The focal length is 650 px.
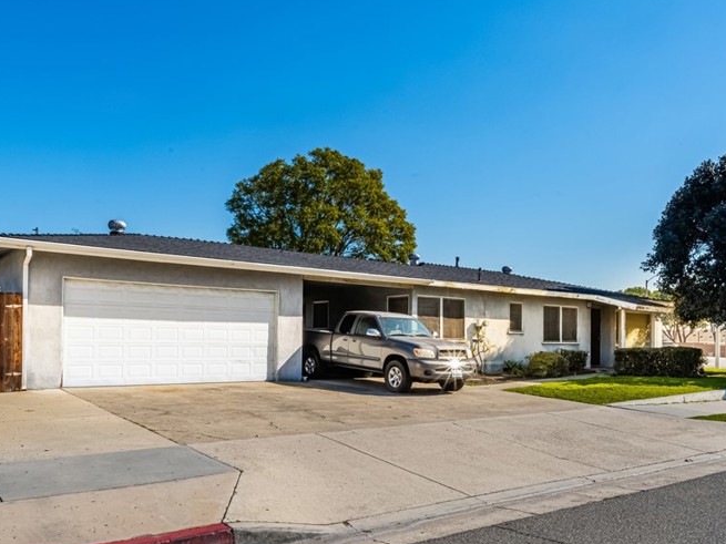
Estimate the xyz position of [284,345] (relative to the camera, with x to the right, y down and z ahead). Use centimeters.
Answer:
(-192, 178, 1589)

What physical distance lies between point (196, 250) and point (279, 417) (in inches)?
246

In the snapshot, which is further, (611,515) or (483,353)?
(483,353)

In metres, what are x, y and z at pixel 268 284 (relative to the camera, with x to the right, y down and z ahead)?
(-2.28, 0.30, 15.74)

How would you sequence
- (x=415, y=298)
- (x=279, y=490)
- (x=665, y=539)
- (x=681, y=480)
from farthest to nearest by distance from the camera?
(x=415, y=298) > (x=681, y=480) > (x=279, y=490) > (x=665, y=539)

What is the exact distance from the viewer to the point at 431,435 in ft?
31.1

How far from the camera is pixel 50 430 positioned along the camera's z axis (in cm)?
850

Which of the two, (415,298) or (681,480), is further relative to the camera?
(415,298)

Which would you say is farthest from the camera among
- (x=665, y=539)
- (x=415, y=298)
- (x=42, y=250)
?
(x=415, y=298)

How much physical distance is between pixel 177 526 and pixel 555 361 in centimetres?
1670

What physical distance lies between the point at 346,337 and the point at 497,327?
694 centimetres

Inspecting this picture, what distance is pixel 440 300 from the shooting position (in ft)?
64.4

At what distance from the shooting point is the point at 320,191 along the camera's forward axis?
37.8 meters

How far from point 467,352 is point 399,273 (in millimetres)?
4240

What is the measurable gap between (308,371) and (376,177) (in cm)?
2417

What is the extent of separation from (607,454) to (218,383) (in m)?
8.62

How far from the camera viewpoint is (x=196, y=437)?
849cm

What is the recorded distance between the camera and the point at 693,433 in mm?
10980

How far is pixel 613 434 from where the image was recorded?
1052cm

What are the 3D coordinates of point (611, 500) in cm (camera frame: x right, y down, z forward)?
(257, 236, 676)

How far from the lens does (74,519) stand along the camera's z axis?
518 cm

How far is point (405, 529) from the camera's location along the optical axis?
224 inches
